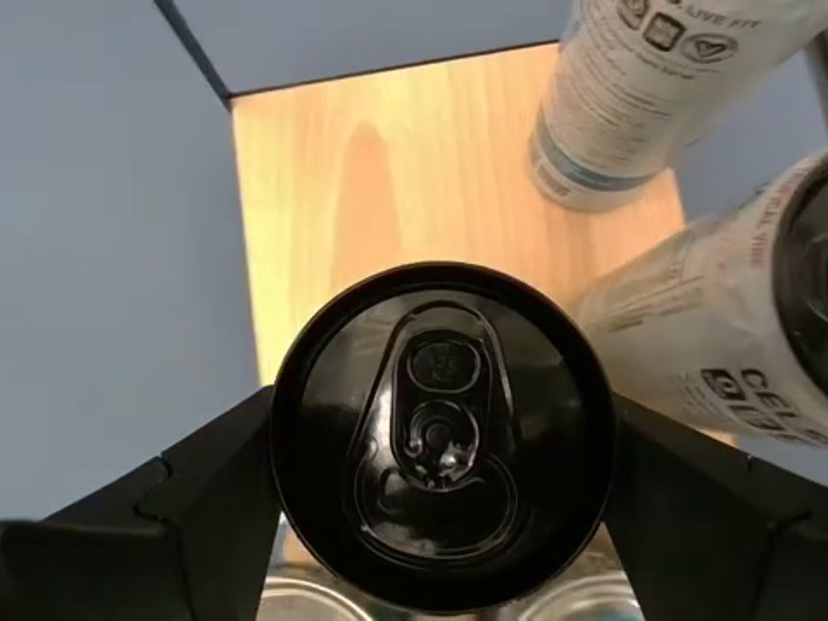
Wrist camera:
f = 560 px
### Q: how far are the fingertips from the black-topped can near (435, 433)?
16 millimetres.

